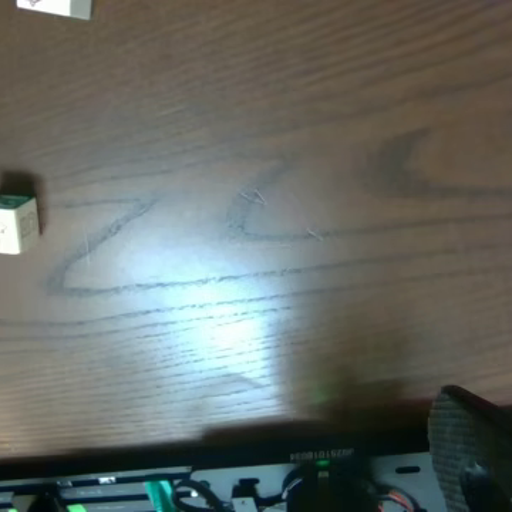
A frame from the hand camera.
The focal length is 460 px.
Does the white block seen at <4, 214> lie on the left-hand or right-hand side of the gripper?
Answer: Left.
By how much should the gripper move forward to bring its tips level with the white block seen at <4, 214>?
Answer: 19.8 centimetres.
